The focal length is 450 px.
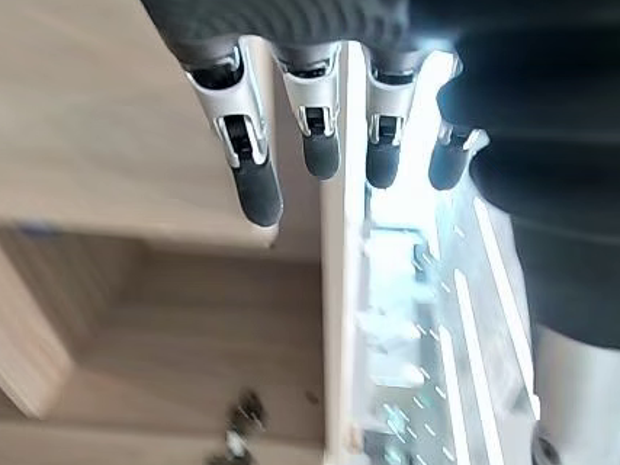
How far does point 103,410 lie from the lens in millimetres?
577

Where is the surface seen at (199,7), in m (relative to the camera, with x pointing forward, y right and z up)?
(0.082, -0.018, 0.036)

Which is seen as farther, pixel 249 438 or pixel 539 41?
pixel 249 438

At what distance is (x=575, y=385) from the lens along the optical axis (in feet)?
0.253

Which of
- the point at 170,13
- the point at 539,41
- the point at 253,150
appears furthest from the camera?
the point at 253,150

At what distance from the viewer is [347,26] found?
0.254 feet

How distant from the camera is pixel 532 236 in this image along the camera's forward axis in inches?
2.76

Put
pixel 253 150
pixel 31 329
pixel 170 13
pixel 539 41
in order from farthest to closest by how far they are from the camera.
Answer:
pixel 31 329 → pixel 253 150 → pixel 170 13 → pixel 539 41

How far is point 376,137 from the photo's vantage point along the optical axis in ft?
0.562

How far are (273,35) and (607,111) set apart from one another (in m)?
0.055

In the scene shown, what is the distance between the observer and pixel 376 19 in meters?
0.073

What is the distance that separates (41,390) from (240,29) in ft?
2.006

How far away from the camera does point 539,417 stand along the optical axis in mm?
93

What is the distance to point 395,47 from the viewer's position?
0.258 feet

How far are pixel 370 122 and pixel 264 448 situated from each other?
48.0 cm

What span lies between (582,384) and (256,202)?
145mm

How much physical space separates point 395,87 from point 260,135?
0.157 ft

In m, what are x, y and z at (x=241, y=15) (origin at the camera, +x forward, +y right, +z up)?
(0.081, -0.011, 0.035)

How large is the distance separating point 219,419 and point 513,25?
586 millimetres

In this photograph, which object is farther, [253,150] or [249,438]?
[249,438]

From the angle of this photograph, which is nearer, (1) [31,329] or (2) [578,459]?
(2) [578,459]

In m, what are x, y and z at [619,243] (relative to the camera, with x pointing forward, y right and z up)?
(0.061, 0.043, -0.001)

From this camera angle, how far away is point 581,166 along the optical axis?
0.059 metres
